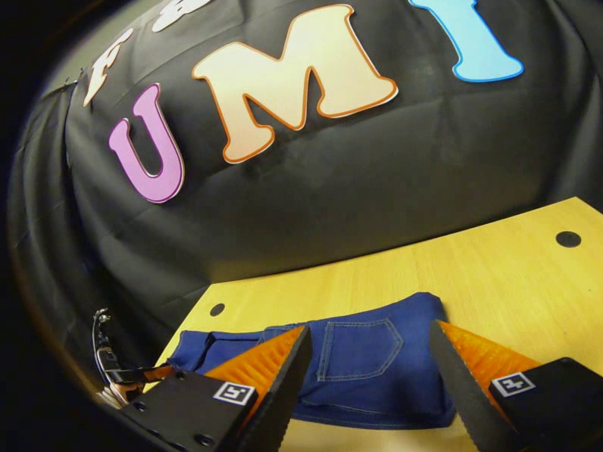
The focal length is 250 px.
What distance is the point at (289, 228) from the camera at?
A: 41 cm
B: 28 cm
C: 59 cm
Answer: C
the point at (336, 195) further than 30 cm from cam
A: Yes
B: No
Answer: A
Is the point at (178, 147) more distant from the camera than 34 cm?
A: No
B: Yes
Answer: B
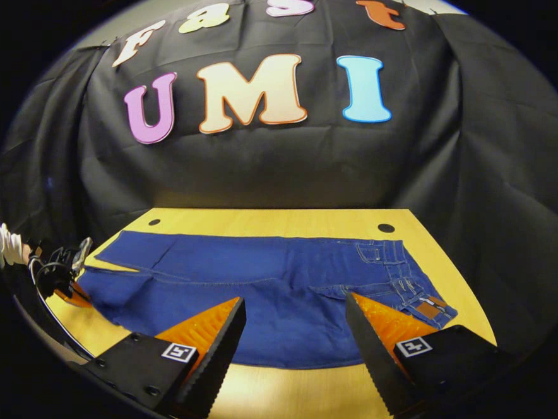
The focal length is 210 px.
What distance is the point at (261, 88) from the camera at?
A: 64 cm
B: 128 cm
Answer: A
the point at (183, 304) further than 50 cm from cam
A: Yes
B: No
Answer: B
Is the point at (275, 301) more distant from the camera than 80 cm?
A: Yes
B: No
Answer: B
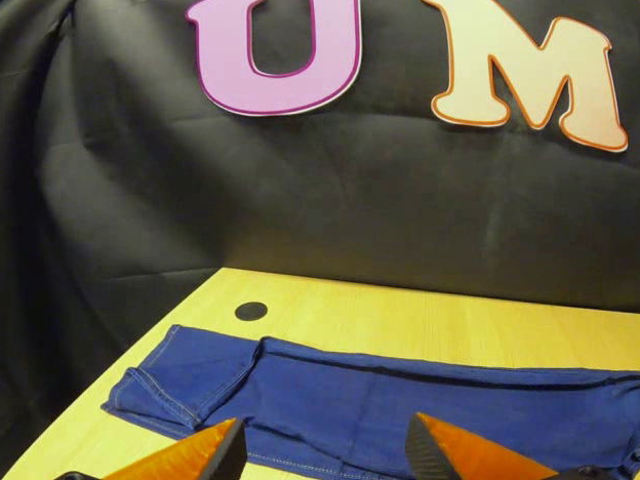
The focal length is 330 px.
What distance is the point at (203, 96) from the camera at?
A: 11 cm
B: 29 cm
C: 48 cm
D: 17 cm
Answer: C
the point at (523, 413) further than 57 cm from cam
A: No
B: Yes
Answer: A
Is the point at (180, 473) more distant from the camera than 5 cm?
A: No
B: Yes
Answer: B
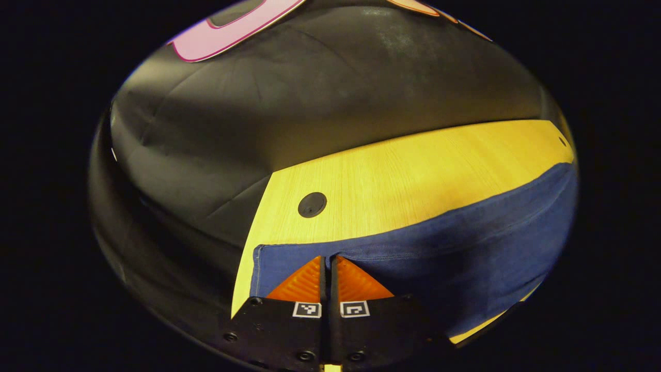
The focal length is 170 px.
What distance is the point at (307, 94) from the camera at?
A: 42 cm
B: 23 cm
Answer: B
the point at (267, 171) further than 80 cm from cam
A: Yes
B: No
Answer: B
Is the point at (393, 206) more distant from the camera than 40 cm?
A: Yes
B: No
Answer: B
